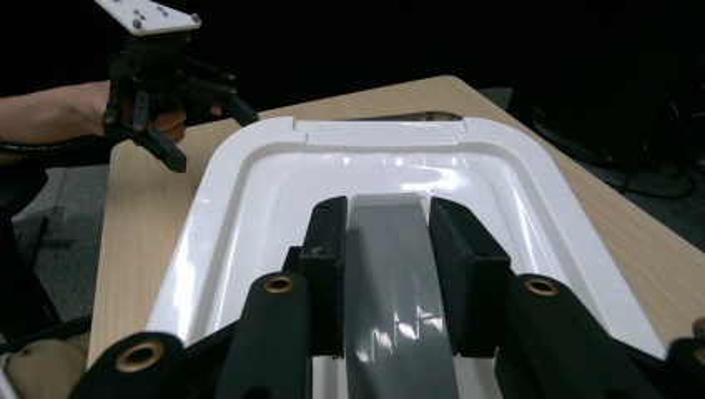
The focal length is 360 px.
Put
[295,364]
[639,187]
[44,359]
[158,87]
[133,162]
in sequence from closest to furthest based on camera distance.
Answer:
[295,364] → [158,87] → [44,359] → [133,162] → [639,187]

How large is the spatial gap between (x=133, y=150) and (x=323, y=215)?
1.775 ft

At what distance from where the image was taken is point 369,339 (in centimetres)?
7.5

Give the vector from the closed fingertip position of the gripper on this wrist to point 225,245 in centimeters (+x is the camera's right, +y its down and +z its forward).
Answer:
(-5.7, 0.9, 2.5)

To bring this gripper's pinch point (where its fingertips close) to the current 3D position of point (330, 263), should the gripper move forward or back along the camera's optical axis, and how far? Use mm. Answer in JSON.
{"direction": "back", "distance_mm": 39}

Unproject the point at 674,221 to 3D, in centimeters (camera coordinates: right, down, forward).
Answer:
(123.1, 8.0, 136.6)

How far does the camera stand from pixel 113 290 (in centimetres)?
35.6

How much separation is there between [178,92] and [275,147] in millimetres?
231

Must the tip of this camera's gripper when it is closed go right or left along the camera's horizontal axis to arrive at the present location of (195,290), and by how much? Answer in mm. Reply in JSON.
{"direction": "left", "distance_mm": 56}

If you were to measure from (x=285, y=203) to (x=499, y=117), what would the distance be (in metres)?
0.528

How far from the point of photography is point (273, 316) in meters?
0.061

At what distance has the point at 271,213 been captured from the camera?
158mm

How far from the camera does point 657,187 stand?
4.940 ft

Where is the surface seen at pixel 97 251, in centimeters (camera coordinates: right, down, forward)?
(-88.6, 17.8, 124.8)

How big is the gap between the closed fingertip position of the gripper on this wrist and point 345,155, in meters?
0.078

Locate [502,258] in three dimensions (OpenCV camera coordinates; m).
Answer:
(0.030, 0.012, 0.072)

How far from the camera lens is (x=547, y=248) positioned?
0.470 ft

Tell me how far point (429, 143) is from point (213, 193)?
0.350 ft

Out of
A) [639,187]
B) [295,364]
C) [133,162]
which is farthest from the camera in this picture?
[639,187]

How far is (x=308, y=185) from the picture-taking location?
0.553 feet

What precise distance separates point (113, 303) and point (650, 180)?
193.3 cm

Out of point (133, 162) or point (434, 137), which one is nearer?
point (434, 137)

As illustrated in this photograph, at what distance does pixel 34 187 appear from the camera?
402 mm

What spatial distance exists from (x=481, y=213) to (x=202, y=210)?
0.120 m

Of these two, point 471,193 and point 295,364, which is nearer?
point 295,364

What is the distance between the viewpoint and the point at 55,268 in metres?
1.198

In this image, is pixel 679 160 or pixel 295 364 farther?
pixel 679 160
